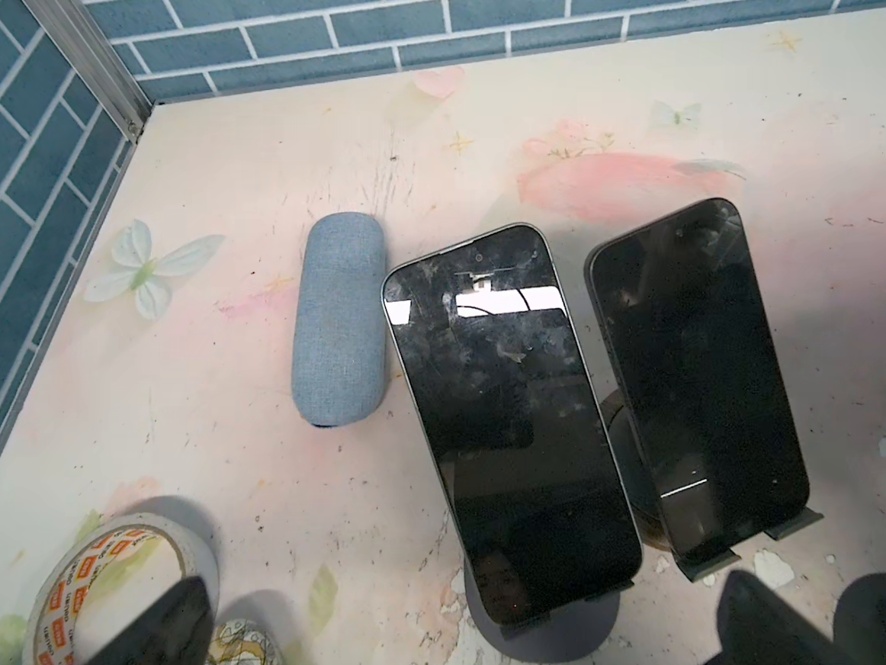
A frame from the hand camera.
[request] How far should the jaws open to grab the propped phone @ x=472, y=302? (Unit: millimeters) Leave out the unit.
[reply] 69
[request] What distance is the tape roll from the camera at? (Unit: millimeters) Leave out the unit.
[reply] 302
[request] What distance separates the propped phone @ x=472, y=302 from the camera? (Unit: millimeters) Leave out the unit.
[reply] 207
